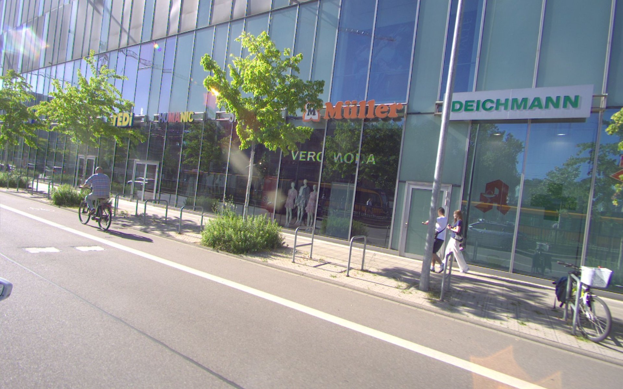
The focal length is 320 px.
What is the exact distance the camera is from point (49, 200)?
1522 cm

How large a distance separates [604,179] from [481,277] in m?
6.07

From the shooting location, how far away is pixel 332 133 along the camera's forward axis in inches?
478

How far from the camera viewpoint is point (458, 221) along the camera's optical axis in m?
9.25

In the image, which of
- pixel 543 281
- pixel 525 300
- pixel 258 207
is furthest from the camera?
pixel 258 207

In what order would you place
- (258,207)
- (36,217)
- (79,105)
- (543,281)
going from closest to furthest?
(543,281)
(36,217)
(79,105)
(258,207)

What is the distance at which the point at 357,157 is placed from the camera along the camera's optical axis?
13.9 meters

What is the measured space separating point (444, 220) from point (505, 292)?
212 centimetres

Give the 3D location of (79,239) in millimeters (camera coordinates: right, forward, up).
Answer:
(-5561, 7627, -829)

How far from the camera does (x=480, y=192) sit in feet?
31.0

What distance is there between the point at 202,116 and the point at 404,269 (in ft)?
40.5

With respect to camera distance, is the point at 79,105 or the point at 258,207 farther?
the point at 258,207

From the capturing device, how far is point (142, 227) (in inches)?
428

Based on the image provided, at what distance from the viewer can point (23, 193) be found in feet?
56.1

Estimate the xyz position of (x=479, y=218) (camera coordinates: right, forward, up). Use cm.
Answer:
(491, 947, -45)

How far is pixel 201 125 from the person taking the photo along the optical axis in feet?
64.0

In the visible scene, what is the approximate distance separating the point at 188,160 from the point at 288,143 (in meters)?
14.3

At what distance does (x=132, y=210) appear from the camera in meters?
14.9

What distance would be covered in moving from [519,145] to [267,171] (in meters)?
32.4

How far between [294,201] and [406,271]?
21.2ft

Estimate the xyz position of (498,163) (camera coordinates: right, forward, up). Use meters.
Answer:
(5.39, 9.29, 1.12)

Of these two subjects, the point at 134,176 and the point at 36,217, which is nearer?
the point at 36,217

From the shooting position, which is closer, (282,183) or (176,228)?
(176,228)
